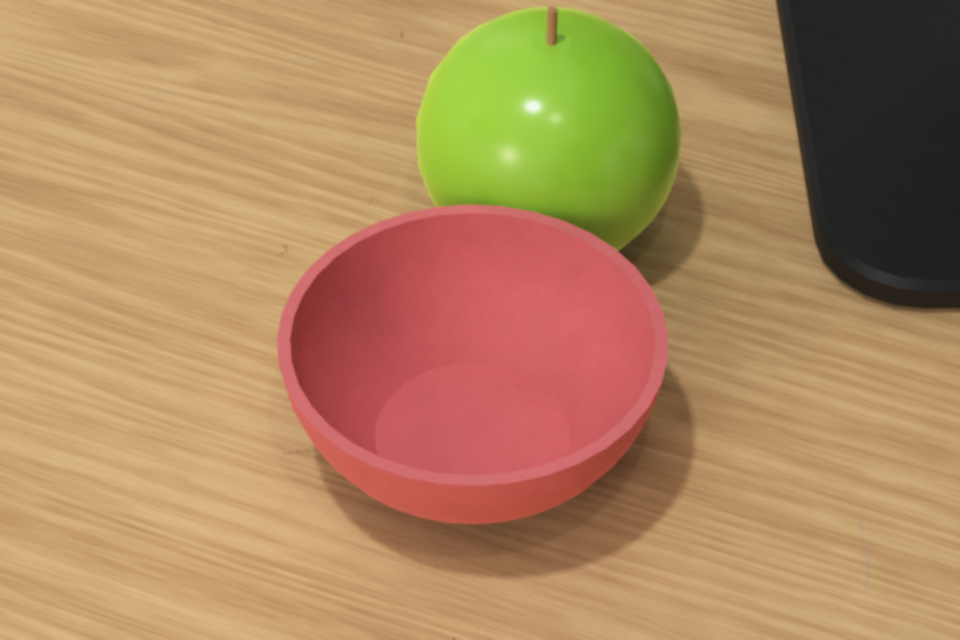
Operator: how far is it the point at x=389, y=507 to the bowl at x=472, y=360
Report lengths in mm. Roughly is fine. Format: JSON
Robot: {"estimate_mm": 48}
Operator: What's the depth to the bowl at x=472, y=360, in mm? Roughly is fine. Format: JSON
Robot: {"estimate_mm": 600}
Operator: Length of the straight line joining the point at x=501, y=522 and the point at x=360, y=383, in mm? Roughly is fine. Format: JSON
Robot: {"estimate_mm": 50}
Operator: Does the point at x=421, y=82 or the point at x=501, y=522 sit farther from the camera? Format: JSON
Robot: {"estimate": "point at x=421, y=82"}
